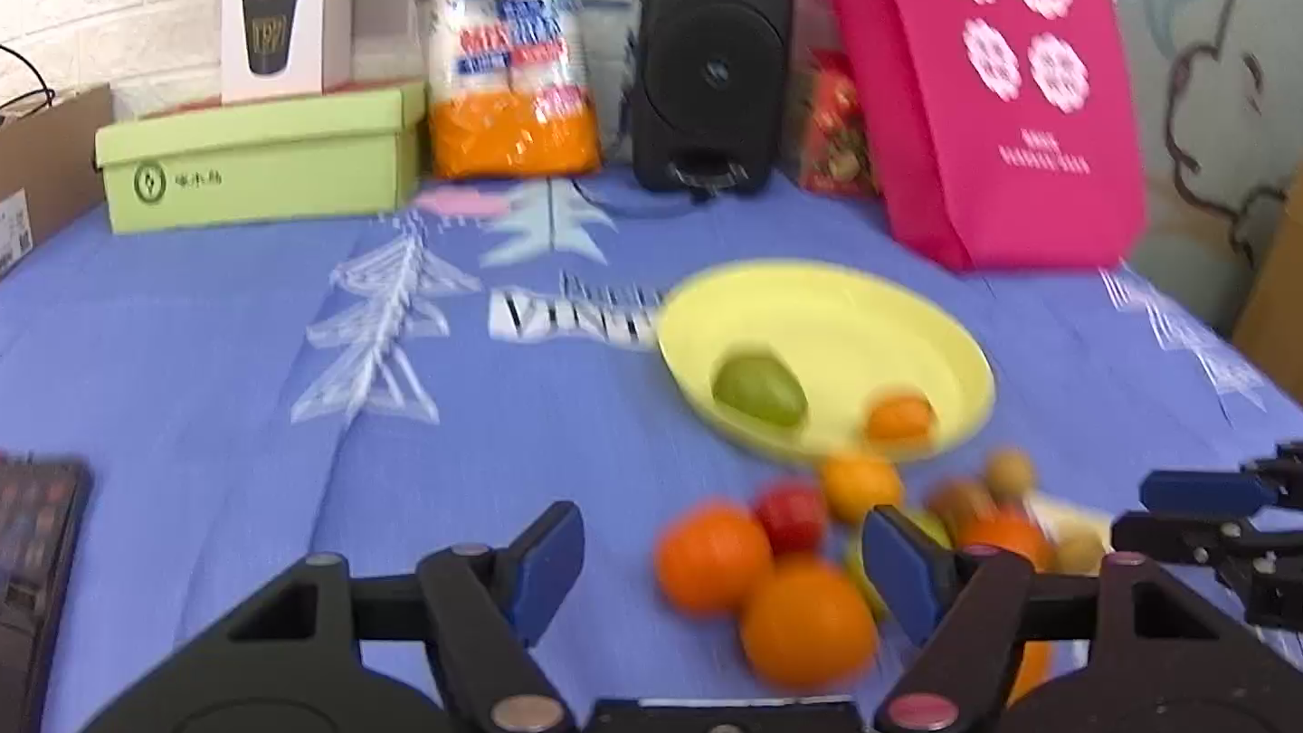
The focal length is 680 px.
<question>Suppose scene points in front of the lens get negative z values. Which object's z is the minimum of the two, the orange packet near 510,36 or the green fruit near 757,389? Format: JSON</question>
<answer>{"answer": "the orange packet"}</answer>
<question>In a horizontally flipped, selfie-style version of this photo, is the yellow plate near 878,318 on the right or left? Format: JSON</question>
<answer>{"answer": "left"}</answer>
